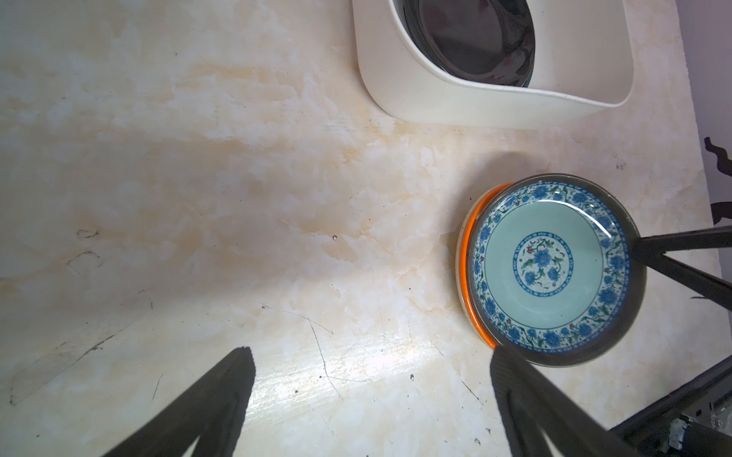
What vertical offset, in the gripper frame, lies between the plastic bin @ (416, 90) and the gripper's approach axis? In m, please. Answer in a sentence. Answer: In the wrist camera image, the vertical offset of the plastic bin @ (416, 90) from the gripper's pointing line is 0.083 m up.
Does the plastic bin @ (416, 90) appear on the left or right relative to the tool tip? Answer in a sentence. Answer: From the hand's current position, the plastic bin @ (416, 90) is to the right.
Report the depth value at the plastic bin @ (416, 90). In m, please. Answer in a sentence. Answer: From where the picture was taken, the plastic bin @ (416, 90) is about 0.173 m away.
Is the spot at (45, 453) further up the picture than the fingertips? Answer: No.
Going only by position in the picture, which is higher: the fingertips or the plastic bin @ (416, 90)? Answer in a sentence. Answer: In the picture, the plastic bin @ (416, 90) appears higher than the fingertips.
